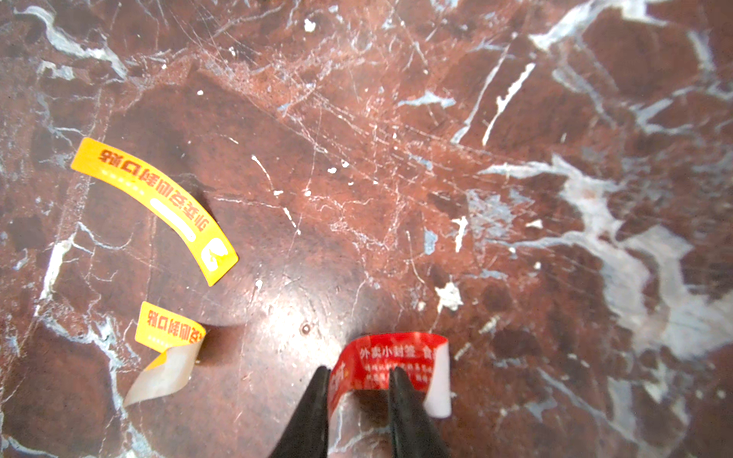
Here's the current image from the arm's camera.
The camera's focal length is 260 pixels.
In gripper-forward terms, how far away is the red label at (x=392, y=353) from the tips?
7 mm
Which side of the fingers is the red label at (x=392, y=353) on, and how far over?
right: 12 mm
